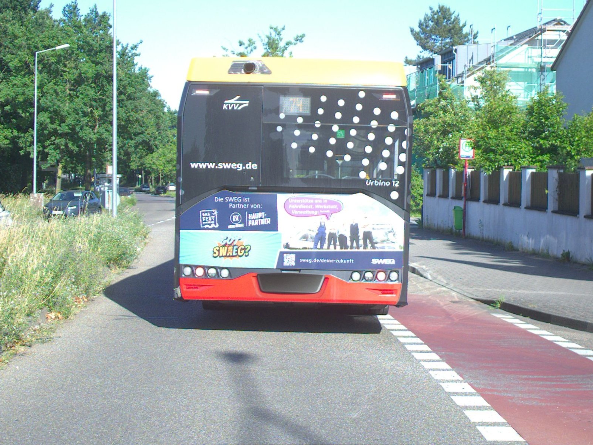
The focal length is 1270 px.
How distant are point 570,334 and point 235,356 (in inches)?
194

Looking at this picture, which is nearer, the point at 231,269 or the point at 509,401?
the point at 509,401

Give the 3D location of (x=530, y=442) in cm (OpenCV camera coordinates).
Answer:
(153, 143, 828)

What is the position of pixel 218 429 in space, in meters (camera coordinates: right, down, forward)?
(-0.53, 1.40, 8.64)

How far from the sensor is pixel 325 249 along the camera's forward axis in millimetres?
13287

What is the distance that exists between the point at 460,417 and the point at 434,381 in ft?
5.73

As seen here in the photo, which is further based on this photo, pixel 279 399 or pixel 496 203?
pixel 496 203

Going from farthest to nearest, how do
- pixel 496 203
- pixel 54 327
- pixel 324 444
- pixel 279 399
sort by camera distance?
pixel 496 203
pixel 54 327
pixel 279 399
pixel 324 444

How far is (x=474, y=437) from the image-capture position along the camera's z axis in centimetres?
846

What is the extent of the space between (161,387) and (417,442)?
2905 millimetres

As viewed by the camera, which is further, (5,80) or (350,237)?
(5,80)

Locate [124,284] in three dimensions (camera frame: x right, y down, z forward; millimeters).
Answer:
(-2788, 1000, 20623)

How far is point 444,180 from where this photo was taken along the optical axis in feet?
151

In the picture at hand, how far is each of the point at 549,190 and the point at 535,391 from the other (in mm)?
20892

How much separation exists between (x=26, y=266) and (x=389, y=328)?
4356 millimetres

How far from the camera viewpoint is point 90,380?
419 inches

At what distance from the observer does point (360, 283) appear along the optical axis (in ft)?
43.6

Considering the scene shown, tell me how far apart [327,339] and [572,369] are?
10.1ft

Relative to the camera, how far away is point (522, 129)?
3506 centimetres

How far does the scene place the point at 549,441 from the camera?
834 cm

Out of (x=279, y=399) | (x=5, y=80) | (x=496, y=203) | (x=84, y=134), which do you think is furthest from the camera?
(x=5, y=80)

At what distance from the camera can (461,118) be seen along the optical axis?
42.7 metres

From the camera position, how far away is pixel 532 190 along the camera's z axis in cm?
3268
